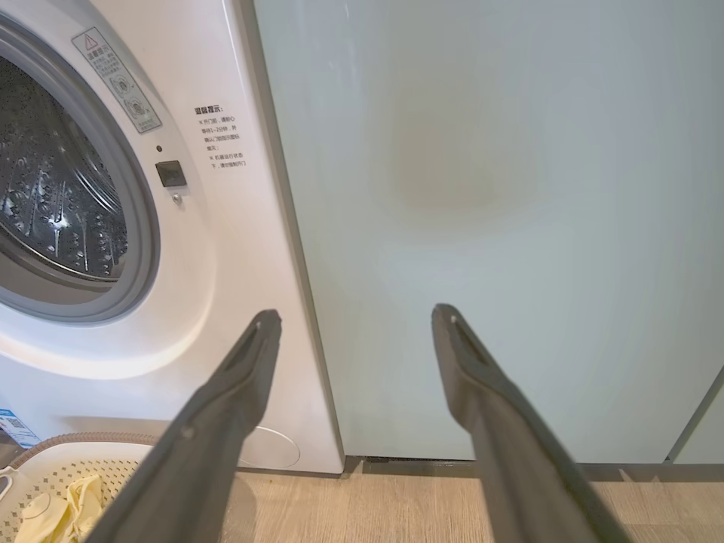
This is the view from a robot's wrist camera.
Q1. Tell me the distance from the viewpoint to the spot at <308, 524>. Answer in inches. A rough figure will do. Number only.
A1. 20

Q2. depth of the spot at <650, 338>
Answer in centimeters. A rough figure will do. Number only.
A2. 35

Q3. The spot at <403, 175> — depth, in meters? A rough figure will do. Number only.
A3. 0.28

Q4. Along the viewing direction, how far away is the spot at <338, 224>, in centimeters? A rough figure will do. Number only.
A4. 31

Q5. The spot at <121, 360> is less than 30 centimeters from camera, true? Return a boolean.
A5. False

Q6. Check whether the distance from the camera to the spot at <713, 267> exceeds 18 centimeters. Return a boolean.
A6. True

